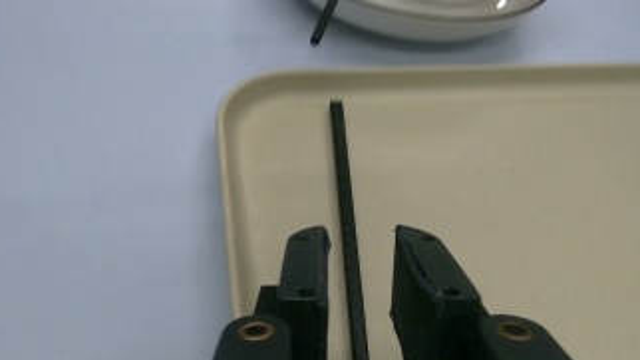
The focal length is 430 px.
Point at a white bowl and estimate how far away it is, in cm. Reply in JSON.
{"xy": [422, 20], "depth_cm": 22.0}
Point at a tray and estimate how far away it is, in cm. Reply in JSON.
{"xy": [559, 166], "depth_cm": 20.4}
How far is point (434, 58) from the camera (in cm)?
25.1
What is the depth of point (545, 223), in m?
0.183
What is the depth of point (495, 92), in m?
0.230
